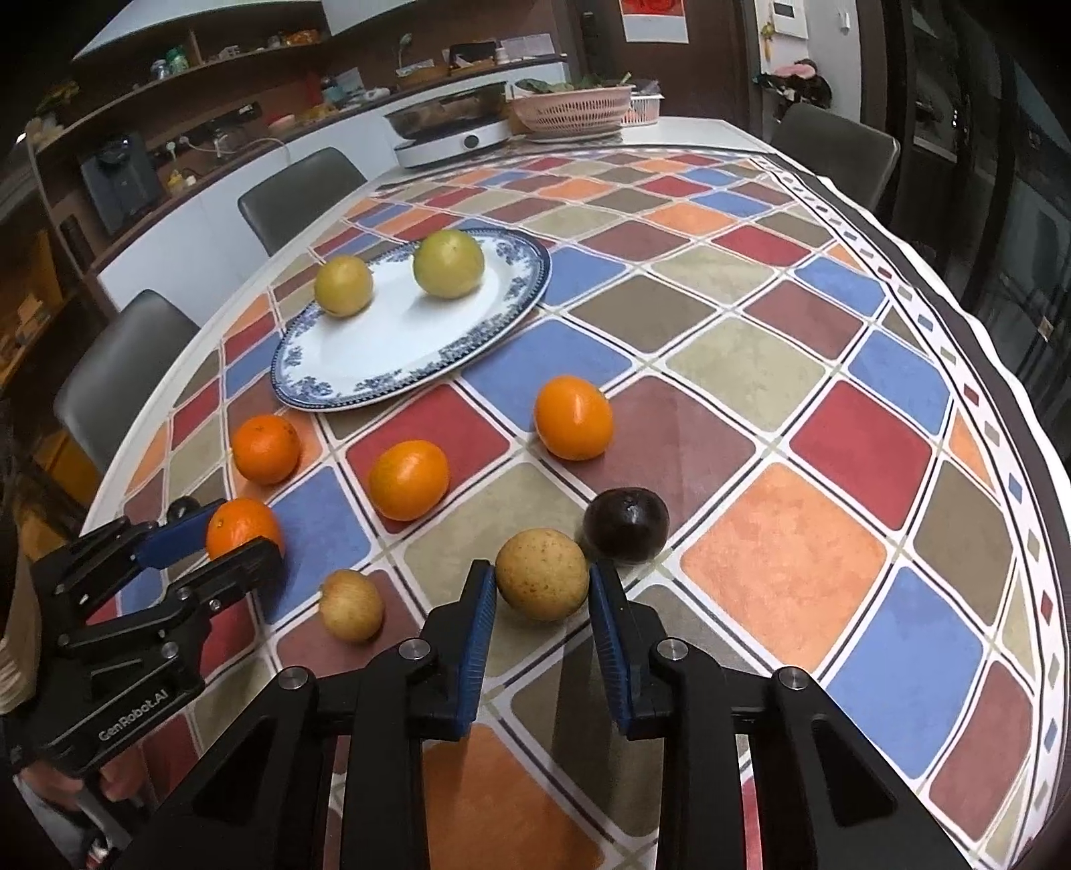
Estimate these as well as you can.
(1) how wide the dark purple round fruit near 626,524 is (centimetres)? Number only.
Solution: 2.9
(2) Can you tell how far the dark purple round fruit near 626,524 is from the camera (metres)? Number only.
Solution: 0.129
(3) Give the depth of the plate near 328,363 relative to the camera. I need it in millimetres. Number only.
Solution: 251
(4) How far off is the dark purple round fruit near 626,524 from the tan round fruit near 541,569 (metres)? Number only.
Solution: 0.034
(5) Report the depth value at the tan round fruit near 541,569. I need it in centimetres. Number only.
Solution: 11.1
